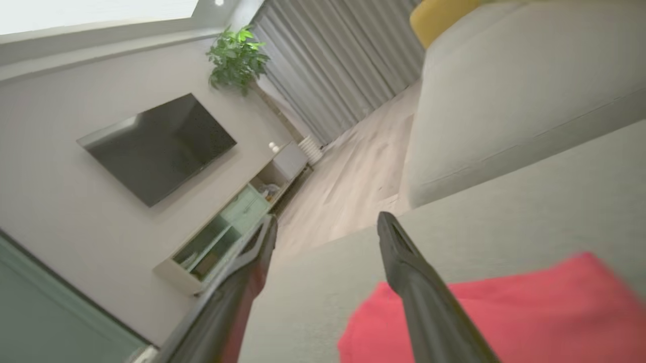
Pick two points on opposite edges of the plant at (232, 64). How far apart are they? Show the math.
Actual span ≈ 71.9 cm
Endpoints: (213, 86), (253, 42)
Apparent span = √((253 − 213)² + (86 − 42)²) = 59 px
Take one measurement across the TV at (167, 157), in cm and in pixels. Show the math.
Actual span ≈ 70.6 cm
Endpoints: (137, 115), (185, 181)
Apparent span = √((185 − 137)² + (181 − 115)²) = 82 px
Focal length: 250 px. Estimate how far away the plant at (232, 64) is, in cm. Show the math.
Depth = focal length × actual span ÷ apparent span = 250 × 71.9 ÷ 59 = 304.7 cm
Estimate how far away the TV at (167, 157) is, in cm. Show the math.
Depth = focal length × actual span ÷ apparent span = 250 × 70.6 ÷ 82 = 215.2 cm
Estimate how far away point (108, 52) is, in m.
2.19
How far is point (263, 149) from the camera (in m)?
3.17
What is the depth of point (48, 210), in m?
1.56
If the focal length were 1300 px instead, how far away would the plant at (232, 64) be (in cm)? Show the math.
Depth = focal length × actual span ÷ apparent span = 1300 × 71.9 ÷ 59 = 1584.2 cm
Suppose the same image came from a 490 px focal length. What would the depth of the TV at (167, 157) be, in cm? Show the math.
Depth = focal length × actual span ÷ apparent span = 490 × 70.6 ÷ 82 = 421.9 cm
